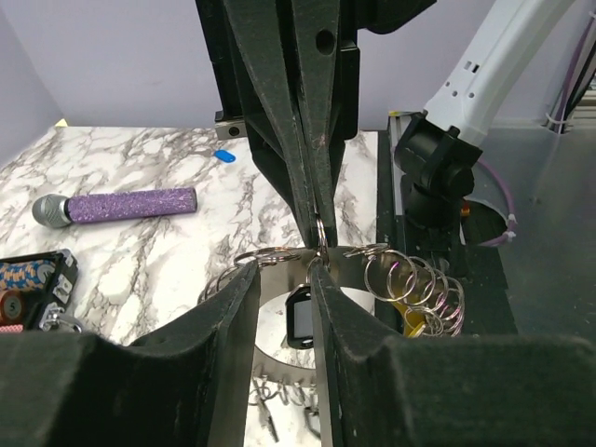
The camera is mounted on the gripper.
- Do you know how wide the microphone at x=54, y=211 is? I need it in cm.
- Best guess: 4cm.
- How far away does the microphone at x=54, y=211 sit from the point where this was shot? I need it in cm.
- Roughly 53cm from the viewpoint.
